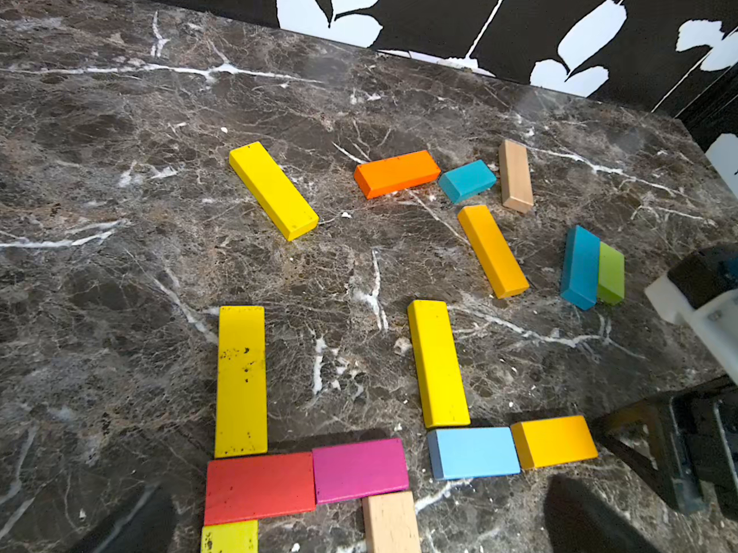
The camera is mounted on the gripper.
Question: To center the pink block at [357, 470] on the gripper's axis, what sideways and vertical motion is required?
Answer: 3 mm right / 118 mm down.

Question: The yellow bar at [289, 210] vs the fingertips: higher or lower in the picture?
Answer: Higher.

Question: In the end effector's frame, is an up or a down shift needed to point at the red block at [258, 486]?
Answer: Down.

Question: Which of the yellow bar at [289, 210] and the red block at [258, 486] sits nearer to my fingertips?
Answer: The red block.

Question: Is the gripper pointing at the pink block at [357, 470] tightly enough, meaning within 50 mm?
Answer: No.

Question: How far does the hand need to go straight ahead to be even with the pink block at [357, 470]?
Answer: 99 mm.

